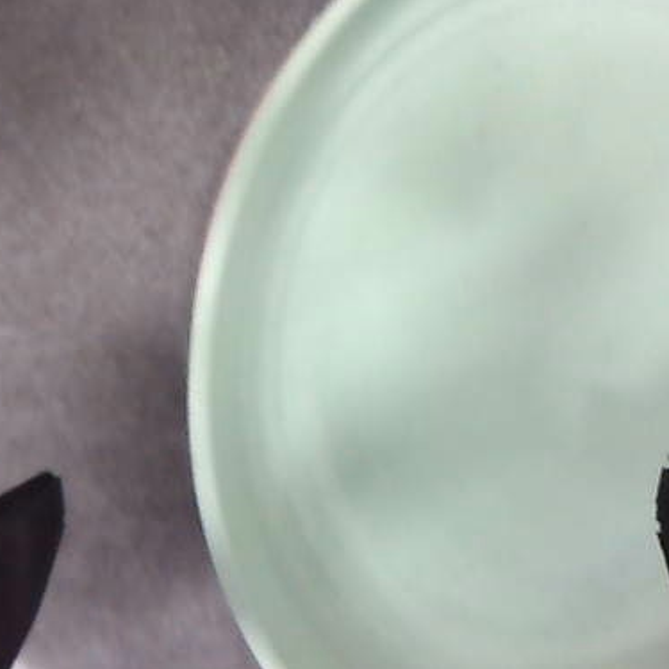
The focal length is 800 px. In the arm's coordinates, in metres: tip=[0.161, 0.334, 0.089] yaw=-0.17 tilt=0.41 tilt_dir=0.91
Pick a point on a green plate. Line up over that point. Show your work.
Green plate: at (557, 288)
Where the gripper would land: (308, 432)
Error right in the picture ≈ 0.064 m
Error up in the picture ≈ 0.033 m
Picture right, in the arm's axes = (cos(yaw), sin(yaw)) = (cos(-0.17), sin(-0.17)) = (0.986, -0.169)
Picture up, in the arm's axes = (-sin(yaw), cos(yaw)) = (0.169, 0.986)
Move = error right · picture right + error up · picture up = 0.064 · (0.986, -0.169) + 0.033 · (0.169, 0.986) = (0.069, 0.022) m
Target = tip + move = (0.161, 0.334) + (0.069, 0.022) = (0.230, 0.356) m
Length of the move = √(0.069² + 0.022²) = 0.072 m
Already lined up (within 0.02 m)? 0.072 ≥ 0.02, so no
